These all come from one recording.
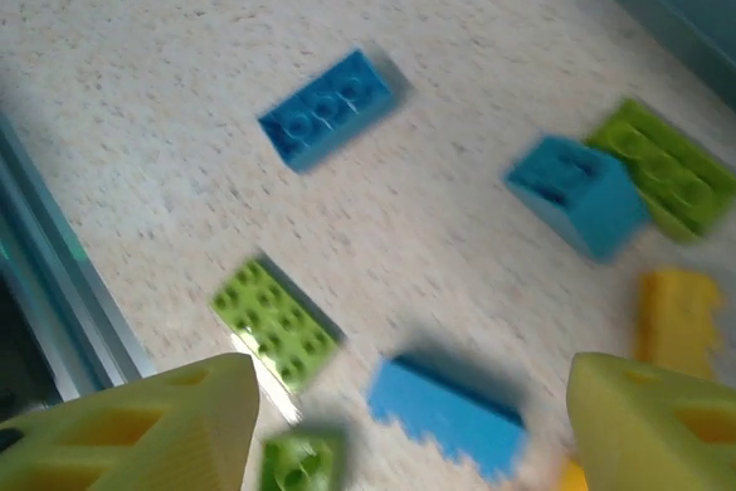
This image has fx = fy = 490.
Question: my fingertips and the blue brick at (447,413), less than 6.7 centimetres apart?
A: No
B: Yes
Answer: A

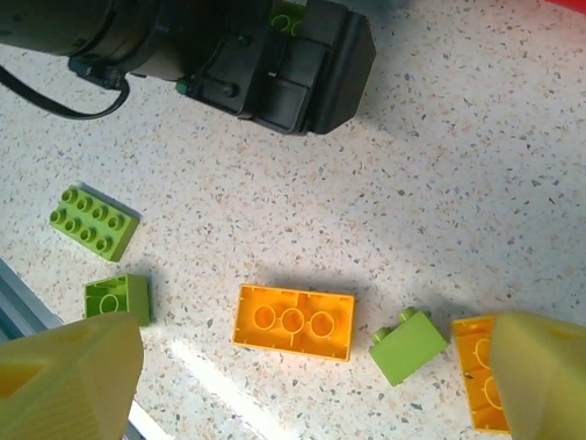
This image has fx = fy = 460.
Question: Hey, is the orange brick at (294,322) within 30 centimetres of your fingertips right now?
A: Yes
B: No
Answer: A

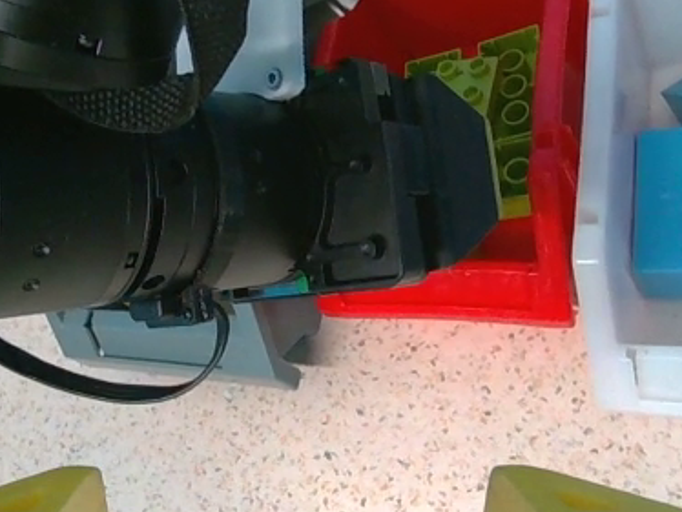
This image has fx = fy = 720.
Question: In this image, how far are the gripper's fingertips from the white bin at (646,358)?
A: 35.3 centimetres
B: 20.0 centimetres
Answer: B

